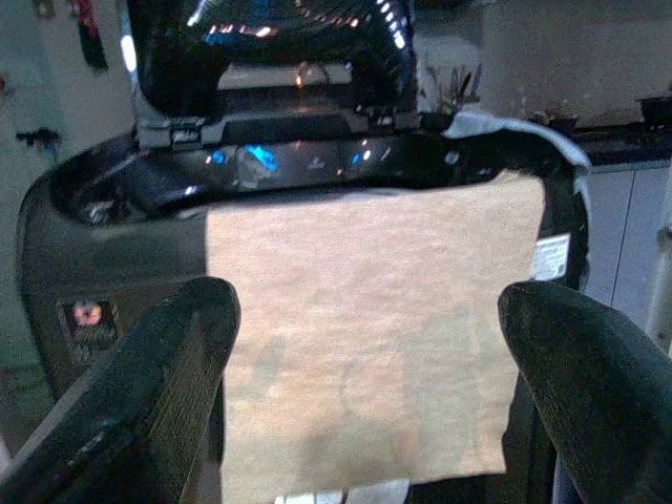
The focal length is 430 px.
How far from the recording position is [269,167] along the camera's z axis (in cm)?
69.2

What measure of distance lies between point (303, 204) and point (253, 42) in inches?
14.69

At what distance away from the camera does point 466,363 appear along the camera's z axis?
0.387 meters

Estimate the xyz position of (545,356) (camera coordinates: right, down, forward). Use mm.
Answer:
(40, 20, 82)

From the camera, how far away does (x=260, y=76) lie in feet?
2.104

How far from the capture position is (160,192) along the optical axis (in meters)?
0.608

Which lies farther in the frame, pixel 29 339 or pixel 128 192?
pixel 128 192

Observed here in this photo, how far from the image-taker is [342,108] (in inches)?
26.77

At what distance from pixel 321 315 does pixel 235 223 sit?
102 millimetres

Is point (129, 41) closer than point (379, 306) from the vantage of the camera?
No

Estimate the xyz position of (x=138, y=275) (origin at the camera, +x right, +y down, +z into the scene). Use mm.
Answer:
(-153, 17, 322)

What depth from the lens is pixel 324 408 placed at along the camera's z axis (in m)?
0.374

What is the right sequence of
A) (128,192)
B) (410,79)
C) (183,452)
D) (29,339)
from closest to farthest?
(183,452) → (29,339) → (128,192) → (410,79)

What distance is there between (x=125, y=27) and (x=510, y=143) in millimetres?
522

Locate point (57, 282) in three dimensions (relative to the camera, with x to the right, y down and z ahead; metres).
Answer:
(-0.213, 0.023, 0.319)

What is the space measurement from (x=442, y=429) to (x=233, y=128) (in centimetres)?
50.8

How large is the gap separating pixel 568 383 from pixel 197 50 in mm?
630

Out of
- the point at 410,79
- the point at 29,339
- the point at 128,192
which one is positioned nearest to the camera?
the point at 29,339

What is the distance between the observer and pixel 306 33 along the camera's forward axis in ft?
1.957

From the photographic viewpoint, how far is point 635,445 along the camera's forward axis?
0.195 feet

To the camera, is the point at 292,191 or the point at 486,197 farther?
the point at 292,191

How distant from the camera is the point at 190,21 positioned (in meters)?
0.564

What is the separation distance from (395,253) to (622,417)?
28.8 cm
